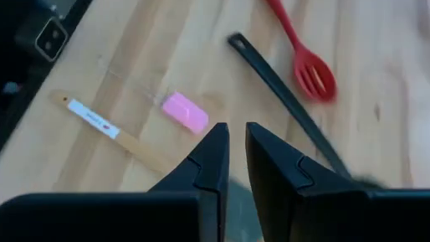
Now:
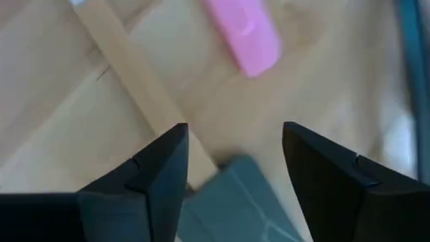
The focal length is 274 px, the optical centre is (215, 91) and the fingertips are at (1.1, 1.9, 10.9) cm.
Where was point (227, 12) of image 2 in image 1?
[176, 111]
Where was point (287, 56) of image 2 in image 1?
[213, 117]
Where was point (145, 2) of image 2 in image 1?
[140, 125]
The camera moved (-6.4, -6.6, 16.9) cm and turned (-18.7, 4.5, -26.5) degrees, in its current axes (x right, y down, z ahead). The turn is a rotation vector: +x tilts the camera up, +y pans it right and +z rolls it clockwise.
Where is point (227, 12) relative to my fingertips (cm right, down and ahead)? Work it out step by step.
Same point in image 1: (176, 111)
Lens distortion: small
Corrected for the turn = (176, 111) rotated by (18.7, -4.5, 26.5) degrees = (168, -3)
Disparity in x = 168 − 227 = -59 px
Pixels from centre = 168 − 215 = -47 px
Depth = (focal length × move right − pixels from centre × move ahead) ÷ disparity = (274 × (-6.4) − (-47) × 16.9) ÷ (-59) = (-1753.6 − (-794.3)) ÷ (-59) = -959.3 ÷ (-59) = 16.3 cm
Right of the camera = (x − centre x) × depth ÷ focal length = (227 − 215) × 16.3 ÷ 274 = 0.7 cm
Down from the camera = (y − centre y) × depth ÷ focal length = (12 − 91) × 16.3 ÷ 274 = -4.7 cm
Offset = (right, down, depth) − fingertips = (0.7, -4.7, 16.3) − (1.1, 1.9, 10.9) = (-0.4, -6.6, 5.4) cm
Would closing now pinch that exact spot? no
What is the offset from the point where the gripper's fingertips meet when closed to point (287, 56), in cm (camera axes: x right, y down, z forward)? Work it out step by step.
Same point in image 1: (213, 117)
Lens distortion: small
Corrected for the turn = (213, 117) rotated by (18.7, -4.5, 26.5) degrees = (201, 21)
Disparity in x = 201 − 287 = -86 px
Pixels from centre = 201 − 215 = -14 px
Depth = (focal length × move right − pixels from centre × move ahead) ÷ disparity = (274 × (-6.4) − (-14) × 16.9) ÷ (-86) = (-1753.6 − (-236.6)) ÷ (-86) = -1517 ÷ (-86) = 17.6 cm
Right of the camera = (x − centre x) × depth ÷ focal length = (287 − 215) × 17.6 ÷ 274 = 4.6 cm
Down from the camera = (y − centre y) × depth ÷ focal length = (56 − 91) × 17.6 ÷ 274 = -2.2 cm
Offset = (right, down, depth) − fingertips = (4.6, -2.2, 17.6) − (1.1, 1.9, 10.9) = (3.5, -4.1, 6.7) cm
Would closing now pinch that exact spot? no
